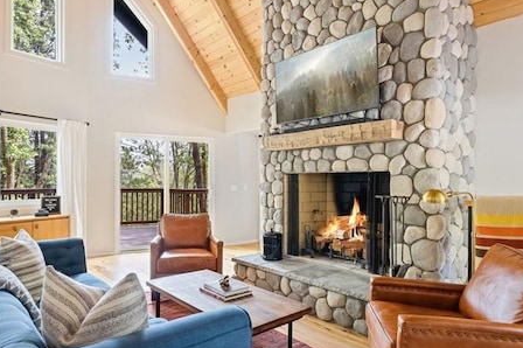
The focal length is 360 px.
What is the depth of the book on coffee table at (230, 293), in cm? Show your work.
Edges: (200, 290), (252, 293)
Real size ≈ 36.2 cm
Size in pixels = sqrt((252 - 200)^2 + (293 - 290)^2) = 52 px
Distance from the camera = focal length * real size / size in pixels = 360 * 36.2 / 52 = 250.6 cm
